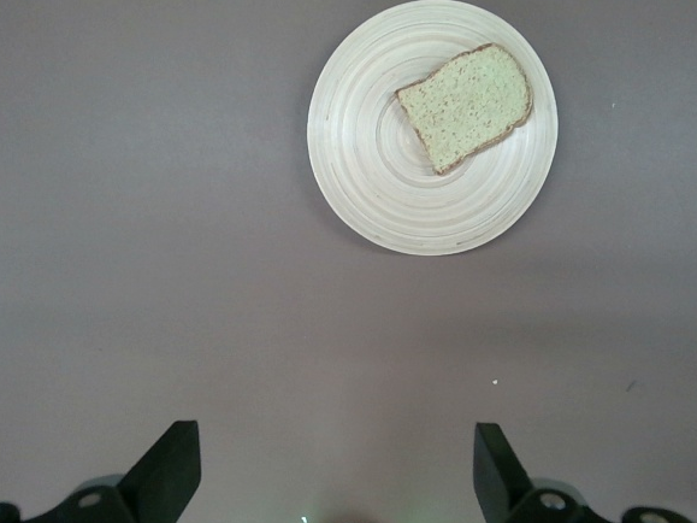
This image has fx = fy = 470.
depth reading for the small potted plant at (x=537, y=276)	small potted plant not visible
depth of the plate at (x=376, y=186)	61.2 cm
